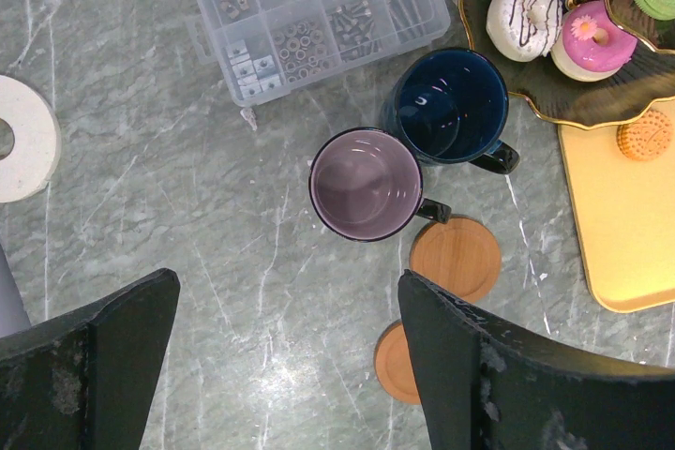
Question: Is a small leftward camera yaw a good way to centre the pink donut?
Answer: no

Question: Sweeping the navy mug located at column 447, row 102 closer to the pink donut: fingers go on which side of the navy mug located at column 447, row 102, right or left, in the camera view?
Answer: left

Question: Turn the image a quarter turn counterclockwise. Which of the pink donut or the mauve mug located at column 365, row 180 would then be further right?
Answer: the mauve mug

